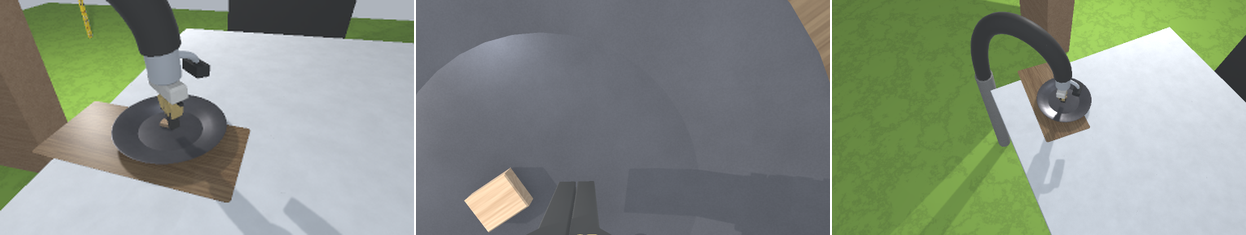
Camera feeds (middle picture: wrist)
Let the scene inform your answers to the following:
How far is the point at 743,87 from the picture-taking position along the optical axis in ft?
0.421

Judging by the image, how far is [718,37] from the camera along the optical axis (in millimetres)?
124

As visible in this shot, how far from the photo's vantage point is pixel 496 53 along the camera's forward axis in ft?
0.416

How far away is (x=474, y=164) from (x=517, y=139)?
0.078 feet

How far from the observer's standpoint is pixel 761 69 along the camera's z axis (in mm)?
125

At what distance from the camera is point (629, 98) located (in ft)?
0.440

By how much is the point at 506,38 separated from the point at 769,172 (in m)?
0.131

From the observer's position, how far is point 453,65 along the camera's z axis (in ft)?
0.413

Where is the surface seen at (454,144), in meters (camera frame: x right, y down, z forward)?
(-0.079, 0.013, 0.131)

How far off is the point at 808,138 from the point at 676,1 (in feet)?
0.257

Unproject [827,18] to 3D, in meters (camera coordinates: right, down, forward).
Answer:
(0.092, -0.045, 0.140)

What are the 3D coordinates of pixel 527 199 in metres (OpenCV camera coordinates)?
(-0.044, 0.038, 0.131)

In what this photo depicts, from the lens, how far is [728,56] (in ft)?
0.412

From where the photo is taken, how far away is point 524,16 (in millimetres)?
123

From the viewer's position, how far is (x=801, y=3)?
0.138 meters

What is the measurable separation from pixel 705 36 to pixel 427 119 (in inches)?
5.10
